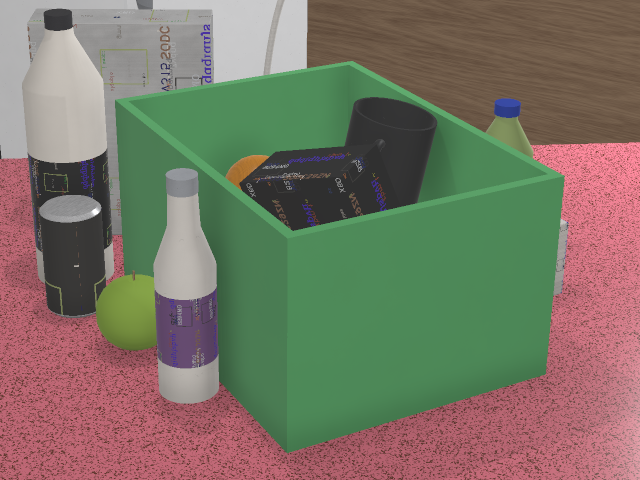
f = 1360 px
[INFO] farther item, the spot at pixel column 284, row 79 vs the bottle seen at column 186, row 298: The spot at pixel column 284, row 79
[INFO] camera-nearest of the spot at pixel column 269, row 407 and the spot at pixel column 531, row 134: The spot at pixel column 269, row 407
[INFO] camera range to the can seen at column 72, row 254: 1.45 m
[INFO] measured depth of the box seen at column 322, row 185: 1.32 m
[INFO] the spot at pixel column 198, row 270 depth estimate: 1.28 m
